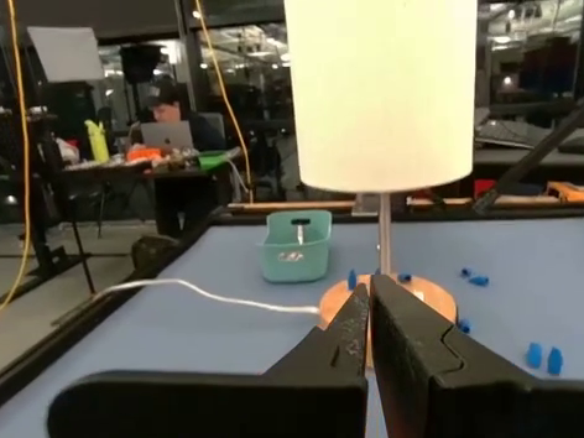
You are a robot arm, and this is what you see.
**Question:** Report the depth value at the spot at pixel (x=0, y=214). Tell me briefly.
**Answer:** Along the camera's viewing axis, the spot at pixel (x=0, y=214) is 3.93 m out.

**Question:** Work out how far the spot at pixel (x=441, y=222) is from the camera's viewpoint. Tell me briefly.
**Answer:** The spot at pixel (x=441, y=222) lies at roughly 0.72 m from the camera.

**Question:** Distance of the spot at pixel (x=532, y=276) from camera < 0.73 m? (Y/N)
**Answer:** Y.

